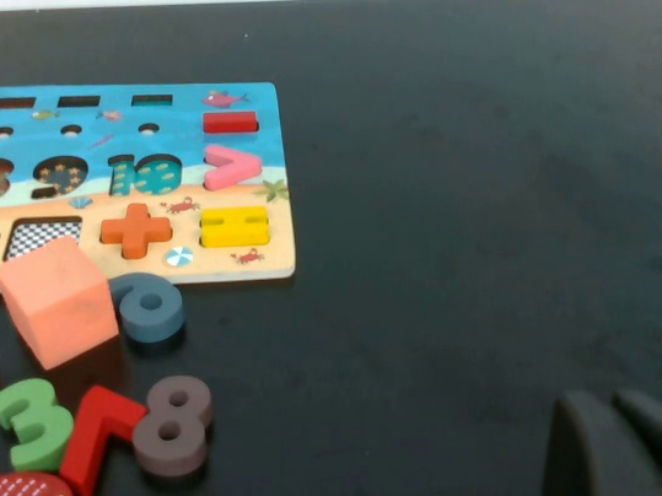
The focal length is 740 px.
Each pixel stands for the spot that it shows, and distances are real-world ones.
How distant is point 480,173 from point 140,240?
0.517 feet

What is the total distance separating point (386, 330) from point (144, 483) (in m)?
0.098

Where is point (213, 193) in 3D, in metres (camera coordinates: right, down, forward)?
(-0.051, -0.024, 0.320)

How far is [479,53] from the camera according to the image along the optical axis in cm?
43.2

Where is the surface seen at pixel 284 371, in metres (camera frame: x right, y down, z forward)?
(-0.016, 0.042, 0.252)

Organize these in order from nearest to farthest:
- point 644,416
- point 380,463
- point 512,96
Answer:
point 644,416 → point 380,463 → point 512,96

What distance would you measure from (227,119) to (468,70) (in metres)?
0.143

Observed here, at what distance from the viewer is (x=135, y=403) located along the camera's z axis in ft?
0.745

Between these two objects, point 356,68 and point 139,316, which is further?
point 356,68

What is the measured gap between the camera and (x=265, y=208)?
0.311 m

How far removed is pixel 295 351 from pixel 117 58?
242 mm

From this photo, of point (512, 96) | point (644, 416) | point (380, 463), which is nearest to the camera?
point (644, 416)

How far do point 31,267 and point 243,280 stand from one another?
0.077 meters

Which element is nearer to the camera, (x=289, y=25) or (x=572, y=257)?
(x=572, y=257)

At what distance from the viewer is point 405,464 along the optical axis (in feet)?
0.753

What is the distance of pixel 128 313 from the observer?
0.254m

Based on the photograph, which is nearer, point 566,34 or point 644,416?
point 644,416

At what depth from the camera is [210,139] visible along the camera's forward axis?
1.151ft

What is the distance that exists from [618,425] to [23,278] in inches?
7.79

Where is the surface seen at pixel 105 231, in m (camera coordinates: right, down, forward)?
(-0.090, -0.007, 0.292)

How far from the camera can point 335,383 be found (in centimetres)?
24.9

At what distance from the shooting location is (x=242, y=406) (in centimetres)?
24.0

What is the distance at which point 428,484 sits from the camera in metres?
0.225
